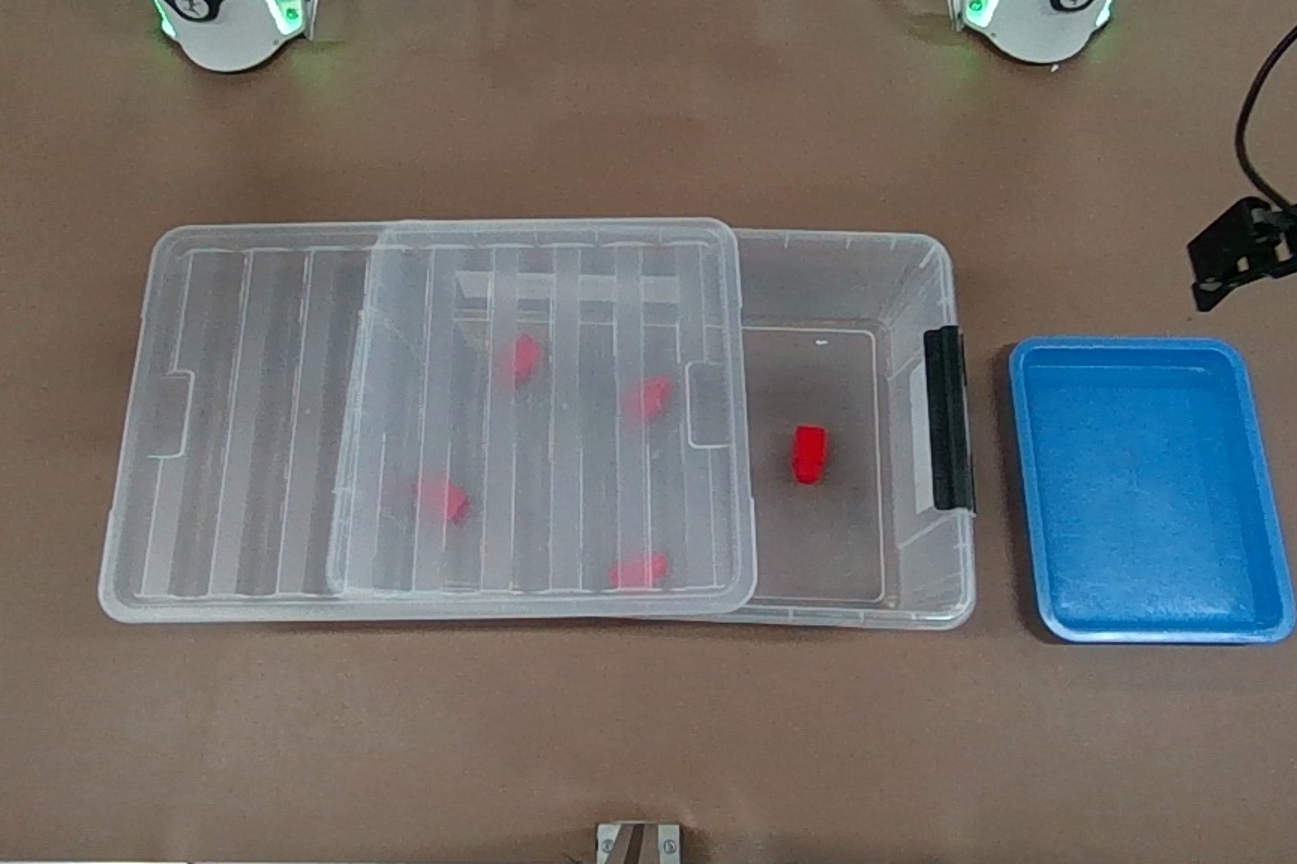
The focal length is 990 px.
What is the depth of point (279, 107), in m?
1.29
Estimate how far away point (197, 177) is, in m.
1.25
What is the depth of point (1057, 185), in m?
1.23
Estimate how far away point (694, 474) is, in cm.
90.4
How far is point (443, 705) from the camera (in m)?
1.02
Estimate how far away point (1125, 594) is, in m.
1.04
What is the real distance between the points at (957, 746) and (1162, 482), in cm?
37.3
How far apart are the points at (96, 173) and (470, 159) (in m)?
0.47
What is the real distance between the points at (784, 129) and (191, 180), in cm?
75.4
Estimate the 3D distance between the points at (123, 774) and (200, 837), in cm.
10.4
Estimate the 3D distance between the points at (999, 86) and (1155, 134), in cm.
20.1
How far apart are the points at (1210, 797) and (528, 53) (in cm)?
113.9
